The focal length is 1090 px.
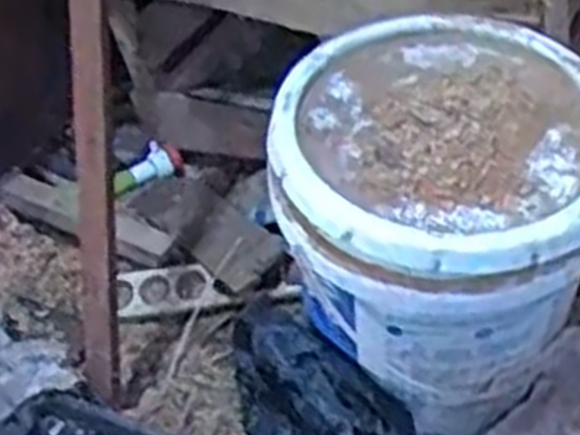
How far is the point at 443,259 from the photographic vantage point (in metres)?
0.845

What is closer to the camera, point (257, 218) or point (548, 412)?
point (548, 412)

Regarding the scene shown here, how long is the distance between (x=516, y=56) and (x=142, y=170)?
618 millimetres

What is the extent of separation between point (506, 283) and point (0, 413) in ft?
1.745

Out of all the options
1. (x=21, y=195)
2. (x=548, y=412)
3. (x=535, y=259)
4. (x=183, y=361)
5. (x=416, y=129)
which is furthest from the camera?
(x=21, y=195)

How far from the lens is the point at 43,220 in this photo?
1438 millimetres

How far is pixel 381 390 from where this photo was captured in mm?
1020

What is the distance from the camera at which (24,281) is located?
1.374m

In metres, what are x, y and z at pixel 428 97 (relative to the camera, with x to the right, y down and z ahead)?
(0.127, -0.110, 0.993)

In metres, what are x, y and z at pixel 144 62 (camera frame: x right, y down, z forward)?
(-0.198, -0.211, 1.485)

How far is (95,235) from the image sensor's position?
1.059m

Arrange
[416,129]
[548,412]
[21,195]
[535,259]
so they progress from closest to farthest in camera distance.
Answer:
[535,259] < [416,129] < [548,412] < [21,195]

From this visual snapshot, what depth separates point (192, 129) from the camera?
1493 mm

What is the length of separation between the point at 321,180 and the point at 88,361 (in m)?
0.355

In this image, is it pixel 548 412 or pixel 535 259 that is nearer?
pixel 535 259

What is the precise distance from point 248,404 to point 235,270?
0.171 metres

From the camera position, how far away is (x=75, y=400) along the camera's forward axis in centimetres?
112.1

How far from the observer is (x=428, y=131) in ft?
3.123

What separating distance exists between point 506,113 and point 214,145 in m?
0.625

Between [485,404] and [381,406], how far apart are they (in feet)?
0.337

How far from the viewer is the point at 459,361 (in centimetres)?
97.2

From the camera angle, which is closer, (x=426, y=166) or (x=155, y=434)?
(x=426, y=166)

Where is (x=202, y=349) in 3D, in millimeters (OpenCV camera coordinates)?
(-100, 152, 1266)
